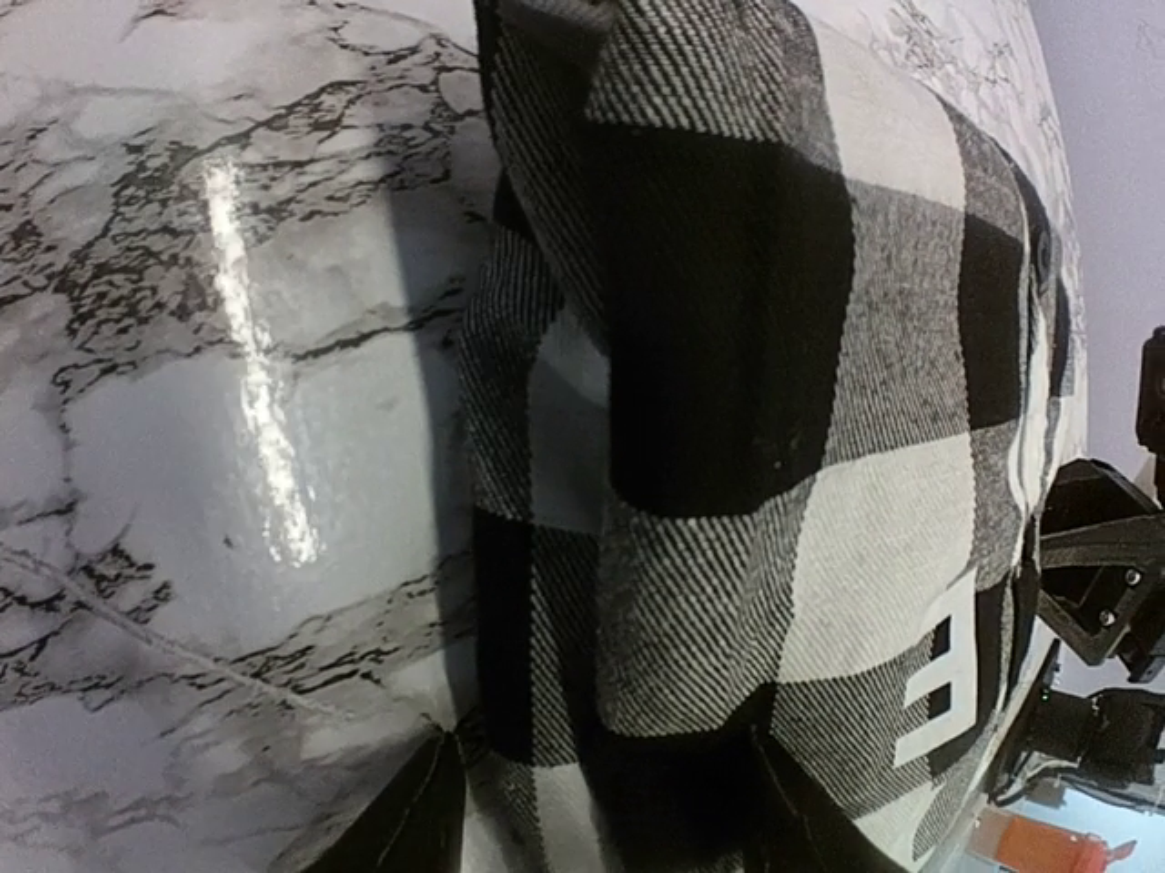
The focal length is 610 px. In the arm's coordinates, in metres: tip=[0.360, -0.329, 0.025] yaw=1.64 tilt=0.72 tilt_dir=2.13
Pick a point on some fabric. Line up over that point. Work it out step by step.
Fabric: at (770, 371)
Spot straight below the gripper: (599, 767)
Offset right in the image: about 0.002 m
Offset up in the image: about 0.063 m
Image right, in the arm's axes = (cos(yaw), sin(yaw)) = (cos(1.64), sin(1.64)) = (-0.069, 0.998)
Image up, in the arm's axes = (-sin(yaw), cos(yaw)) = (-0.998, -0.069)
Move = offset right * image right + offset up * image up = 0.002 * (-0.069, 0.998) + 0.063 * (-0.998, -0.069) = (-0.063, -0.002) m
New position = tip + move = (0.360, -0.329) + (-0.063, -0.002) = (0.297, -0.331) m
Distance to move = sqrt((-0.063)^2 + (-0.002)^2) = 0.063 m
Lined up before moving (within 0.02 m)? 0.063 >= 0.02, so no
